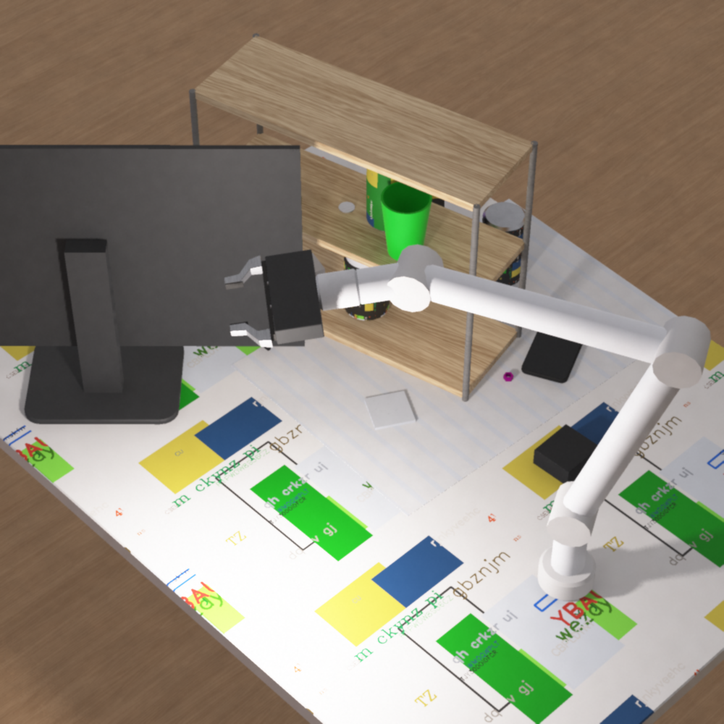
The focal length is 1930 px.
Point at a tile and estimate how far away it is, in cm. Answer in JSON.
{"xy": [389, 410], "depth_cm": 276.1}
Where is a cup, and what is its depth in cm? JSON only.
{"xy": [405, 216], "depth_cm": 263.8}
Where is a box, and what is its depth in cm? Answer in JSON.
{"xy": [564, 454], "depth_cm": 267.0}
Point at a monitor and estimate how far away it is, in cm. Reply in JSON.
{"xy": [135, 266], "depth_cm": 263.9}
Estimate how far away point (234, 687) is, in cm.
321.7
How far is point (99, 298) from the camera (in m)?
2.645
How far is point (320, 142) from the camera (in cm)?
261.7
